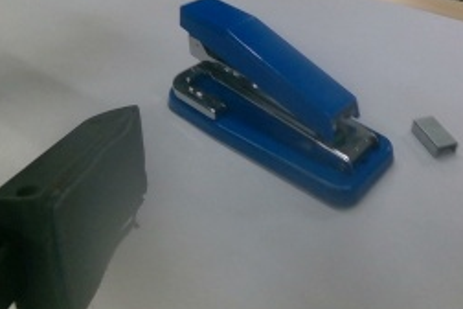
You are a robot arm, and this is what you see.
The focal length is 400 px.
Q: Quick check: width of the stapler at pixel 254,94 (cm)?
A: That'd be about 5.8 cm.
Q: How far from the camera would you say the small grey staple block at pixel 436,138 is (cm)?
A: Roughly 20.9 cm.
